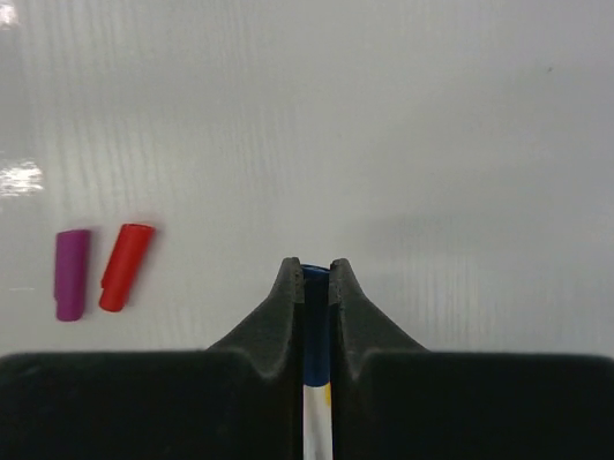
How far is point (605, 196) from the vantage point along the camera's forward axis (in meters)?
0.199

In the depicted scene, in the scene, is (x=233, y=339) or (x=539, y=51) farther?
(x=539, y=51)

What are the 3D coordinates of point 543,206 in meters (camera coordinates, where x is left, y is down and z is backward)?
(-0.107, -0.010, -0.200)

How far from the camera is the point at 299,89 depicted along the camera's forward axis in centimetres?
19.2

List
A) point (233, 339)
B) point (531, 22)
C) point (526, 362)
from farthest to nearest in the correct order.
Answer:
point (531, 22), point (233, 339), point (526, 362)

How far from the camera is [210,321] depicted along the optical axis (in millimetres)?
210

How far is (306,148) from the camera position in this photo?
196mm

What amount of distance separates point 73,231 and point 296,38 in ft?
0.413

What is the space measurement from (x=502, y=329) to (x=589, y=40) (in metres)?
0.133

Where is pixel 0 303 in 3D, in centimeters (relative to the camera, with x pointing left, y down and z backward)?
(13.9, 3.3, -20.9)

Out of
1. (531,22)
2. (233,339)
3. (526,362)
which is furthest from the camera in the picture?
(531,22)

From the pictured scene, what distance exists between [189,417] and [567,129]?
0.211 meters

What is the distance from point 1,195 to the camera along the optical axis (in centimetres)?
20.0

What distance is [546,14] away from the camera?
0.185 meters

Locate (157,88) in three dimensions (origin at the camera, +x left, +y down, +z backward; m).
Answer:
(0.063, -0.060, -0.192)

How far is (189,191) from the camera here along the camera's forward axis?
0.654ft

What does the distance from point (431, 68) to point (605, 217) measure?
0.345 feet

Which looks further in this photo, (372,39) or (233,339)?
(372,39)

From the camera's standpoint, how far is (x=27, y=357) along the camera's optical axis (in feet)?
0.118

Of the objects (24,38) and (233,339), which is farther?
(24,38)

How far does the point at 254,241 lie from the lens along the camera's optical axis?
0.667 ft

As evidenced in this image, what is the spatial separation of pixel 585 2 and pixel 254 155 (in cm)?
15.5

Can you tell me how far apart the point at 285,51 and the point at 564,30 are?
120 millimetres
